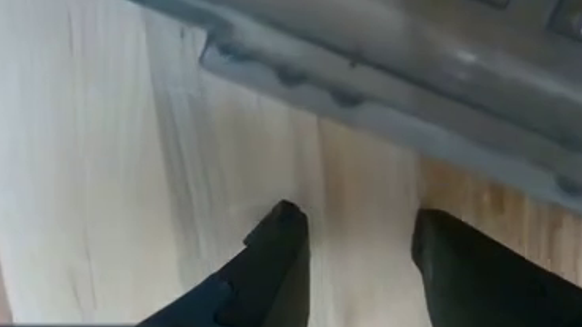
If I'm looking through this camera, how far away is point (356,296)? [centimetres] Round it. Don't use digits.
eleven centimetres
Please report the distance between the lens and point (389,323). [centimetres] Round it. Don't use digits.
eleven centimetres
Check if point (491,281) is closer to camera than point (146,269).
yes
What distance separates point (389,323) from point (207,264)? [centimetres] Round it. Don't use digits.
four centimetres
So how far away from us is point (370,293) in this picture? [centimetres] Round it. Don't use digits.
eleven centimetres
the depth at point (133,274)? [centimetres] Round it. Don't use digits.
thirteen centimetres
Can you measure point (146,269) to point (356,296)? [centimetres] Round it. Don't use digits.
five centimetres
How far from the camera would you say point (207,264) is? [centimetres] Round it. Don't use digits.
thirteen centimetres
